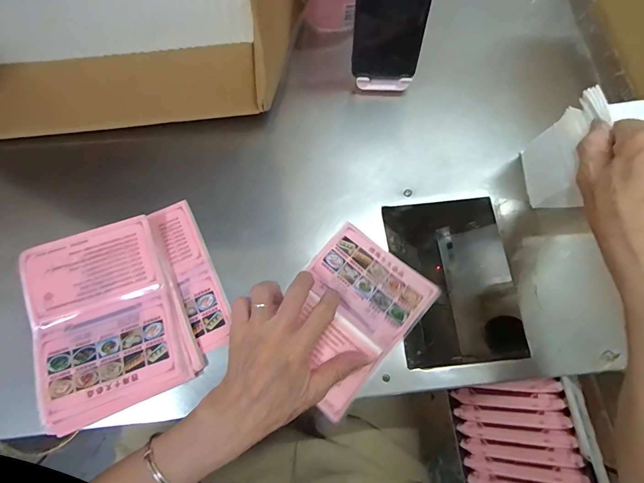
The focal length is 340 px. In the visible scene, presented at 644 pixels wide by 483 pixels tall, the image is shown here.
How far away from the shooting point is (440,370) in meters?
0.338

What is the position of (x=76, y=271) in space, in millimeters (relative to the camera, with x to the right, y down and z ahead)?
(-244, 30, 340)

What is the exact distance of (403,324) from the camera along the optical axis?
344 mm

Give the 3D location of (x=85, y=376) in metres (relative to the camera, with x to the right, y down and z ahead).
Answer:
(-0.215, 0.122, 0.311)

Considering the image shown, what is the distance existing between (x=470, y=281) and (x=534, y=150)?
20.9 cm

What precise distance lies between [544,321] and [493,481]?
0.190 meters

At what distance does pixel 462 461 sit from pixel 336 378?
226 millimetres

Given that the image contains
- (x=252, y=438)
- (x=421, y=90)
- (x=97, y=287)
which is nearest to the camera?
(x=252, y=438)

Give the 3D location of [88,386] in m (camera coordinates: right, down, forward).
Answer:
(-0.210, 0.131, 0.308)

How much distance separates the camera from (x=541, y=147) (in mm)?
359

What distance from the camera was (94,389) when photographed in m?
0.306

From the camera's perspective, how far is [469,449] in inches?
15.79

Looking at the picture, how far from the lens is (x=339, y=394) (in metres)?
0.321

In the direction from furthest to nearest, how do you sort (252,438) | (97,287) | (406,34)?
(406,34) → (97,287) → (252,438)

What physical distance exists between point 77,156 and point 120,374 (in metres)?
0.282

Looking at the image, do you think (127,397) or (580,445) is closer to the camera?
(127,397)

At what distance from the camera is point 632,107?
0.315 meters

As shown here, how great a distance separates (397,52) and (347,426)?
1.603 feet

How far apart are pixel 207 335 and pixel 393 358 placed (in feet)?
0.609

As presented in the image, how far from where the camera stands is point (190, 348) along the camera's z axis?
1.070 ft

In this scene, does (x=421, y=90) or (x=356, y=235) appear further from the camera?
(x=421, y=90)

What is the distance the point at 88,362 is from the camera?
1.034ft

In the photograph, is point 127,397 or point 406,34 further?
point 406,34
